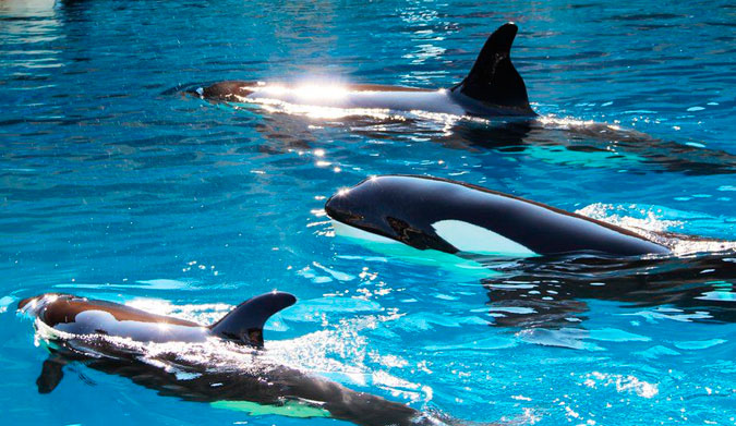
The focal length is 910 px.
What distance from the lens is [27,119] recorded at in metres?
11.0

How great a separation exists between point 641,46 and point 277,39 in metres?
7.55

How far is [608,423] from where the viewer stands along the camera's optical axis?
3.95 metres

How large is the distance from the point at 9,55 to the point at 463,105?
11.4 meters

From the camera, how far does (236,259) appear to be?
6246 millimetres

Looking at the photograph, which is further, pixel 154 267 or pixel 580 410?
pixel 154 267

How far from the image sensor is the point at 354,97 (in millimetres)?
10477

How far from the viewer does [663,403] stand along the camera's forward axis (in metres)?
4.07

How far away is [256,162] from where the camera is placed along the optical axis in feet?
28.9

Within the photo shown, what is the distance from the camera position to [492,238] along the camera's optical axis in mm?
5730

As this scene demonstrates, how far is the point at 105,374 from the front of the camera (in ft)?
14.7

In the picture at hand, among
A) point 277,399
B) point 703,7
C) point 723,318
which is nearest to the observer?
point 277,399

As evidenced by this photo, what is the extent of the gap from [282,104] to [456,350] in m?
6.63

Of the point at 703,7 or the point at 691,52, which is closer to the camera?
the point at 691,52

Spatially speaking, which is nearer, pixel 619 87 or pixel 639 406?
pixel 639 406

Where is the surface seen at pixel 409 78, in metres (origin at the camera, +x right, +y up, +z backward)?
(0.63, 2.04, -13.88)

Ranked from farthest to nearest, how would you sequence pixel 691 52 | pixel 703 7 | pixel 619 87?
pixel 703 7, pixel 691 52, pixel 619 87

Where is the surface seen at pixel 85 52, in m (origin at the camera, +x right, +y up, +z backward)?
(-5.50, 3.12, -17.77)

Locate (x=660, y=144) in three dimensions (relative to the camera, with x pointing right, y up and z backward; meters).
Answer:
(2.73, 0.64, -8.52)

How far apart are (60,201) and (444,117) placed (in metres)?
4.14

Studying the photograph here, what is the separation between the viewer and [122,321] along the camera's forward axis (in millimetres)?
4688

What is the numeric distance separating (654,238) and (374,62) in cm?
1050

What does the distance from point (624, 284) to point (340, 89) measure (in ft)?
20.3
